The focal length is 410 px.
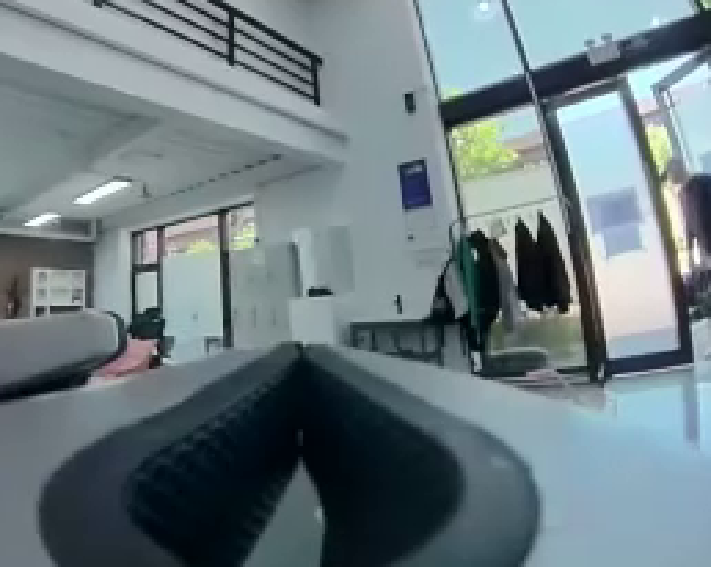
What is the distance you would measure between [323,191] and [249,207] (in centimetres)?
124.0

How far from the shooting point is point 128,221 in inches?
244.77

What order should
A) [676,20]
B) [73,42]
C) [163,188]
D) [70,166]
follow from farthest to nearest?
1. [163,188]
2. [70,166]
3. [676,20]
4. [73,42]

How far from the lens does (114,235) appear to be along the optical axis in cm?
631.5

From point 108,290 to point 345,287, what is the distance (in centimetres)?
459.0

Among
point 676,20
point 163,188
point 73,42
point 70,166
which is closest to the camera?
point 73,42

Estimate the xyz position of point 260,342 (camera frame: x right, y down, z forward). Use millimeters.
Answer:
(-950, 626, 4320)

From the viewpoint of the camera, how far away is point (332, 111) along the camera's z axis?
13.687 feet

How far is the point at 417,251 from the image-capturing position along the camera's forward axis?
3802 millimetres

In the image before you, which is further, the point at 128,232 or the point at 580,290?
the point at 128,232

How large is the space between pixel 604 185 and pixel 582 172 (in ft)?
0.72

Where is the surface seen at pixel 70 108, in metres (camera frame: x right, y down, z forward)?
(-2.231, -1.222, 2.573)

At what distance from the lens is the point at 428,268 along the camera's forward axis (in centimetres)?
376.3

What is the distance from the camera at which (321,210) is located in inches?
170.19

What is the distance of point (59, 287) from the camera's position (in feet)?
19.48

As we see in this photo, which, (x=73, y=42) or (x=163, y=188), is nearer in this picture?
(x=73, y=42)

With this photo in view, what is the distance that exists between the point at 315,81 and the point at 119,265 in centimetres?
448.4

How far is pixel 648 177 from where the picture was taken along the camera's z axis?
305.2cm

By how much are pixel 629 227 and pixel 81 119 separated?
182.57 inches

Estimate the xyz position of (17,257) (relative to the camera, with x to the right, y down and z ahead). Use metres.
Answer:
(-5.286, -0.045, 5.496)

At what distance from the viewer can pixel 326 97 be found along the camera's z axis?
165.29 inches

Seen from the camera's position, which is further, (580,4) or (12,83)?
(580,4)

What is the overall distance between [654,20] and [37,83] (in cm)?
486.7
